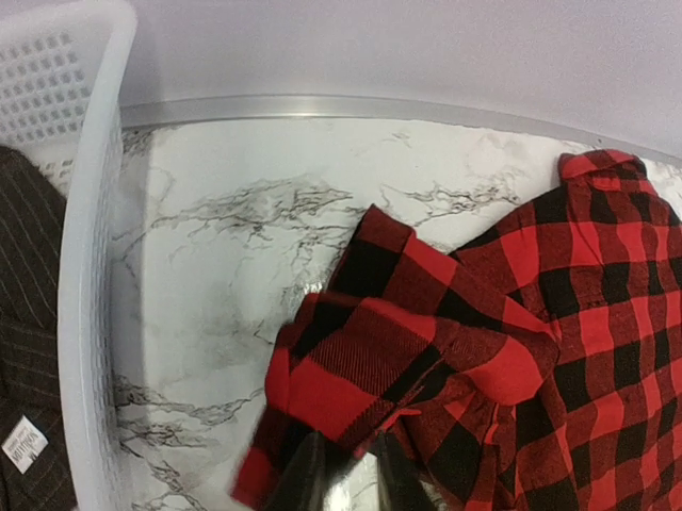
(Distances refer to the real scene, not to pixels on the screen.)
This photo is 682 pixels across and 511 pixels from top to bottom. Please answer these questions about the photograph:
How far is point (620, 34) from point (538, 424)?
310 millimetres

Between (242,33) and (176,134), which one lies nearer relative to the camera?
(242,33)

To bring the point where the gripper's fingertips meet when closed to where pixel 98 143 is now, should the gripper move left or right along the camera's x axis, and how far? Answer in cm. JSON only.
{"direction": "left", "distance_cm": 9.9}

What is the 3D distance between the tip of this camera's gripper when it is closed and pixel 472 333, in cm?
11.3

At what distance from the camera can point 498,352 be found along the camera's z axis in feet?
0.59

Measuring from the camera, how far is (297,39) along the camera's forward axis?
0.677 ft

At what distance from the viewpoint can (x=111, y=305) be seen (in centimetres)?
19.3

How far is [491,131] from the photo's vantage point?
0.29m

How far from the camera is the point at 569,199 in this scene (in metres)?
0.26

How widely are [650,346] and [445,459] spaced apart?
0.870 feet

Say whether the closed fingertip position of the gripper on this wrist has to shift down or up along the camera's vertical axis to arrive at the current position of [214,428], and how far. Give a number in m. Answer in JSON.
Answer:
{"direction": "down", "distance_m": 0.047}

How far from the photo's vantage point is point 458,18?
0.633 ft

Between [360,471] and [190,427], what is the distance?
0.357ft

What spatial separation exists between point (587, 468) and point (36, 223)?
458 mm

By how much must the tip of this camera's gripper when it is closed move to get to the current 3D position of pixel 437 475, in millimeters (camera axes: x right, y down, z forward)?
(50, 67, 82)

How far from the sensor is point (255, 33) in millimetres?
195

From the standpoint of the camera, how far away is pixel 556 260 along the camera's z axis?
25.2cm

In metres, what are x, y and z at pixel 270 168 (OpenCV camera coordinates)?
(-0.053, -0.064, 0.237)

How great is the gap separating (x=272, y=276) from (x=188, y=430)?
111 mm

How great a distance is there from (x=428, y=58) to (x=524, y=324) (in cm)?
19.8

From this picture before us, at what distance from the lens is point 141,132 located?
0.734 feet

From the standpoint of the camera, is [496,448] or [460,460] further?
[496,448]

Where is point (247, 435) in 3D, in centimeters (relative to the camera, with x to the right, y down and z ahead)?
(-6.0, 10.4, 19.4)

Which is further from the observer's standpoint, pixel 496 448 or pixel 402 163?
pixel 402 163

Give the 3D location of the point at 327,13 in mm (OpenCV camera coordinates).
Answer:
(-12, -155, 186)
